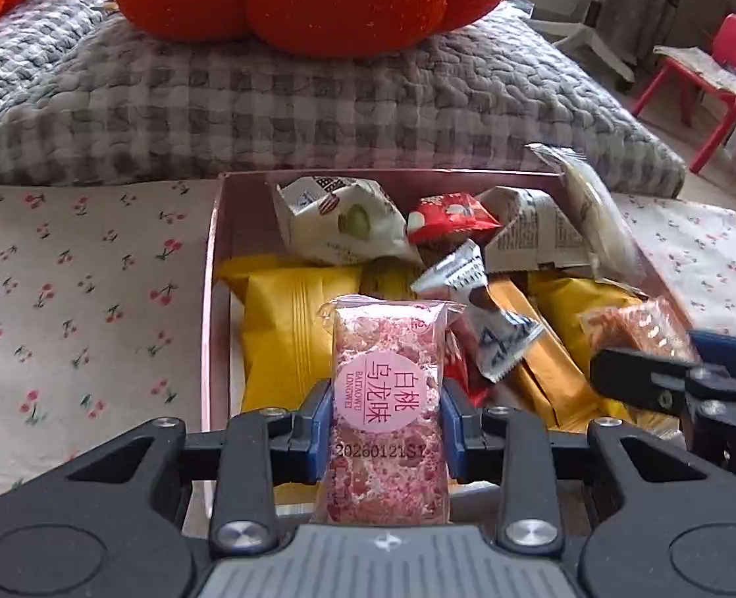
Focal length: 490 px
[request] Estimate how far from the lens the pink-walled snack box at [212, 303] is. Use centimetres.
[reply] It's roughly 21.6 cm from the lens.
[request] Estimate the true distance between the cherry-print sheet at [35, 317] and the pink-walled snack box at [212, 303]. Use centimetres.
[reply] Close to 13.2 cm.
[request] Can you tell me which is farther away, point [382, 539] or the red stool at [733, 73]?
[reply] The red stool at [733, 73] sits farther back.
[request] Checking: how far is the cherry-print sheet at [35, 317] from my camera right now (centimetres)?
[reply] I'd say 24.4 cm.
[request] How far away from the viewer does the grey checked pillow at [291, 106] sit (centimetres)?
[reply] Depth: 33.4 cm.
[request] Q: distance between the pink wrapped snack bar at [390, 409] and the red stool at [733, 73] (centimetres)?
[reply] roughly 177.5 cm
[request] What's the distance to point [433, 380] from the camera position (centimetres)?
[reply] Its depth is about 14.0 cm.
